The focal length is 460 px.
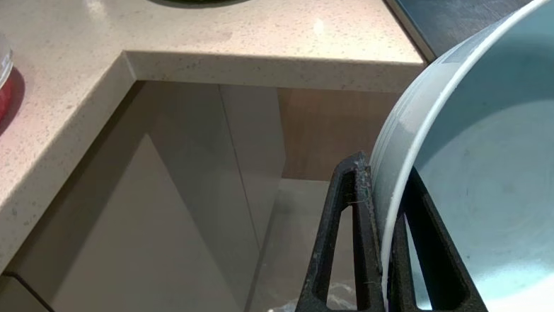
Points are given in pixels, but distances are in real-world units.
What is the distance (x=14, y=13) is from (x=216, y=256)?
0.49 meters

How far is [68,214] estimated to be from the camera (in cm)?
46.4

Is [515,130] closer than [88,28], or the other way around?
[515,130]

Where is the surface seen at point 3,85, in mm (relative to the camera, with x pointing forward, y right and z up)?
(441, -237, 60)

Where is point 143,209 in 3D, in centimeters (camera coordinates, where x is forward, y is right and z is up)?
(60.4, -16.6, -6.9)

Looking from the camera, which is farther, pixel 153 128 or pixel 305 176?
pixel 305 176

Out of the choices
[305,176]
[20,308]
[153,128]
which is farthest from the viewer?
[305,176]

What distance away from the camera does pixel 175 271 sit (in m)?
0.70

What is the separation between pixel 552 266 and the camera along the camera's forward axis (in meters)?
0.20

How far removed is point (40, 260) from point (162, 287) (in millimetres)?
254

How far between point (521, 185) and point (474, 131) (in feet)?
0.12

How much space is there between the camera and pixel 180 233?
2.333ft

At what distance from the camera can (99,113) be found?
0.48 metres

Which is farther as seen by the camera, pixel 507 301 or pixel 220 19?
pixel 220 19

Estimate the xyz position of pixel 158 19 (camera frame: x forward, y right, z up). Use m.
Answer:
(0.560, -0.132, 0.154)

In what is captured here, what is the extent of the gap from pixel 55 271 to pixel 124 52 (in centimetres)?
23.0

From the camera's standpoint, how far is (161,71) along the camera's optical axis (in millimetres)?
524

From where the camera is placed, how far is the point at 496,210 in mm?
206

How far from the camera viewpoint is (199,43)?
0.51 meters

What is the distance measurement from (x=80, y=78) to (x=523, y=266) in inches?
17.01

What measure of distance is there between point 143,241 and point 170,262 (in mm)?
95

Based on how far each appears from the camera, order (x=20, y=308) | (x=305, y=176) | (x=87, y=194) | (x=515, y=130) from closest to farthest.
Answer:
(x=515, y=130), (x=20, y=308), (x=87, y=194), (x=305, y=176)

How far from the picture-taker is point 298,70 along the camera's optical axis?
0.48 meters
